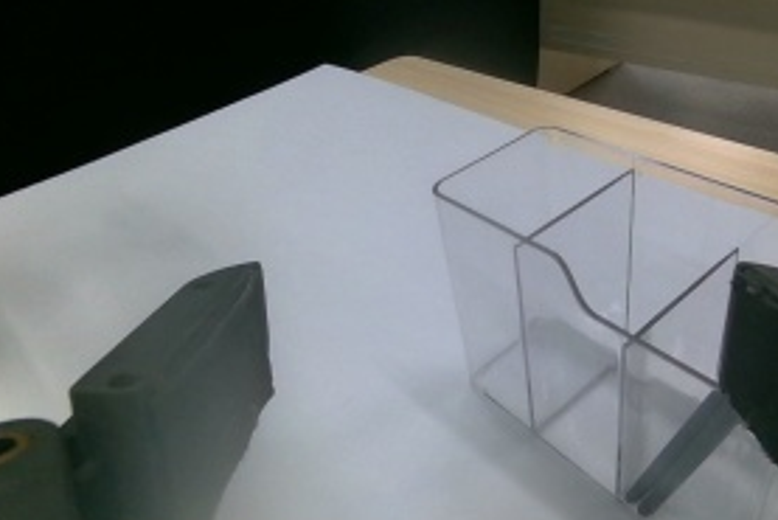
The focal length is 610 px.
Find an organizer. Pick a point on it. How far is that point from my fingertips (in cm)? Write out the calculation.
Where the fingertips would meet: at (491, 292), depth ≈ 11.2 cm
Organizer: at (599, 240), depth ≈ 21.8 cm
Forward = object depth − fingertip depth = 21.8 − 11.2 = 10.6 cm
Right of the fingertips ≈ 4.7 cm
Down from the fingertips ≈ -1.3 cm
Distance = √(forward² + right² + down²) = √(10.6² + 4.7² + (-1.3)²) = 11.7 cm
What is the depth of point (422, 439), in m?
0.252
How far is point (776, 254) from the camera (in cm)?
18.5
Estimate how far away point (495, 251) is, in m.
0.198
